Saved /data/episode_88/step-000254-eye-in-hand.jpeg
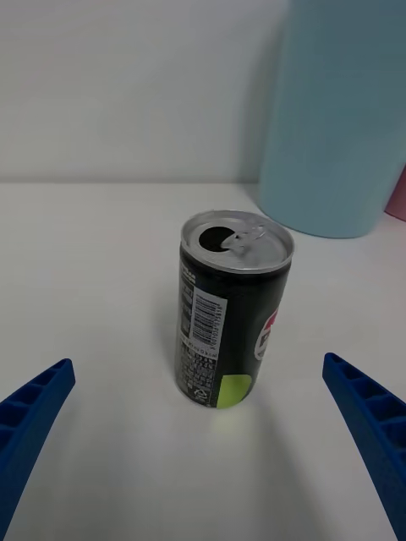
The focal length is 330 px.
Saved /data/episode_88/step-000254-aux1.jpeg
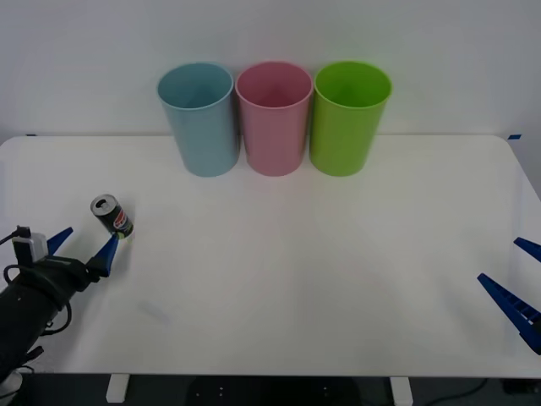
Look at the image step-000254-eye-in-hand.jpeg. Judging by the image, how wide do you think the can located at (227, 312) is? 4.8 centimetres
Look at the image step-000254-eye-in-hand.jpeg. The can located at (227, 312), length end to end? 11.1 centimetres
